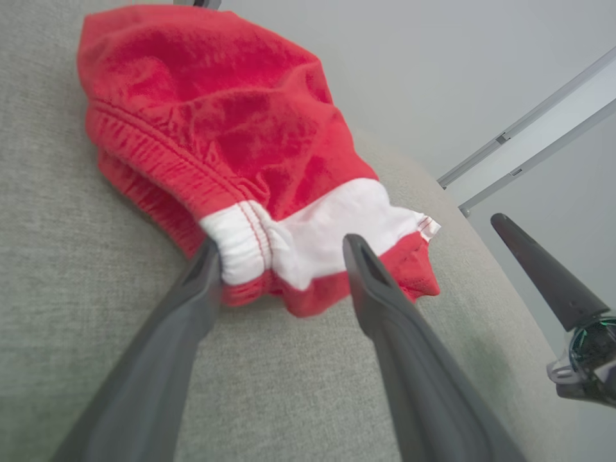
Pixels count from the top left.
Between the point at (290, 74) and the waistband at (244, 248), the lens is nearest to the waistband at (244, 248).
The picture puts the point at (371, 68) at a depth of 72.5 cm.
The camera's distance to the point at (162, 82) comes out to 11.6 cm.
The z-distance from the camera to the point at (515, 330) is 36.2 cm.
